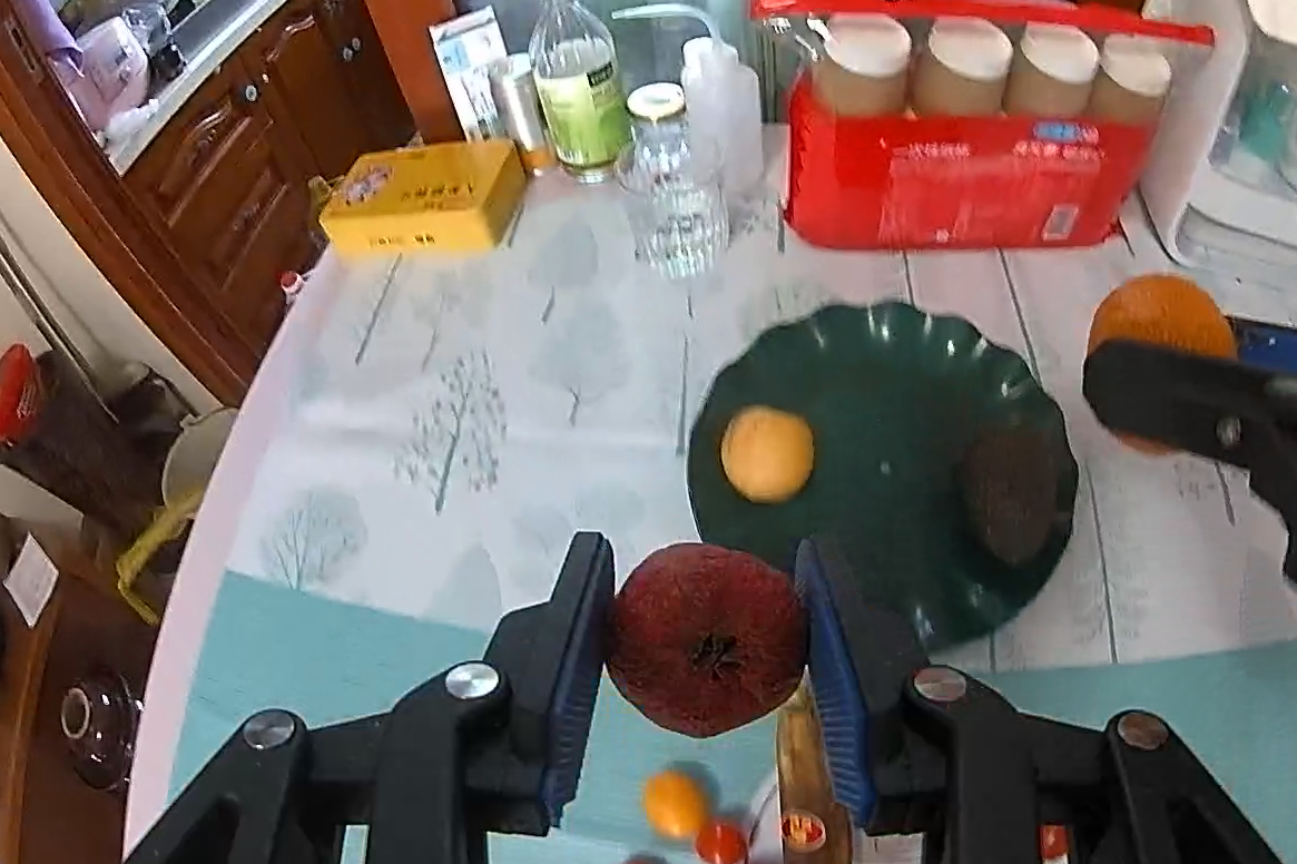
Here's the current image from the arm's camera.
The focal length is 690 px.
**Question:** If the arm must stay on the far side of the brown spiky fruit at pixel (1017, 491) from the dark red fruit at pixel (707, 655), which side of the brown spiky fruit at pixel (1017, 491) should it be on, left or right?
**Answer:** right

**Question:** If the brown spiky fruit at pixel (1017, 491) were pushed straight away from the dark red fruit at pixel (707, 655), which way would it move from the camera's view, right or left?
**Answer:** right

